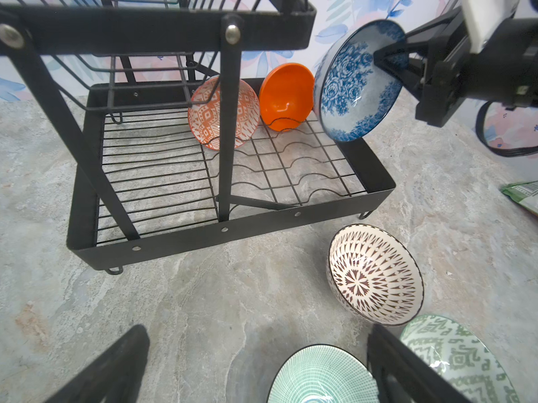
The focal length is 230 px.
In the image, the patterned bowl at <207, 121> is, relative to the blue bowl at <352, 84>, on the left.
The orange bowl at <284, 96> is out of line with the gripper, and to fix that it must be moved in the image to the left.
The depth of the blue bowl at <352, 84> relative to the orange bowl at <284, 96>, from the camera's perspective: closer.
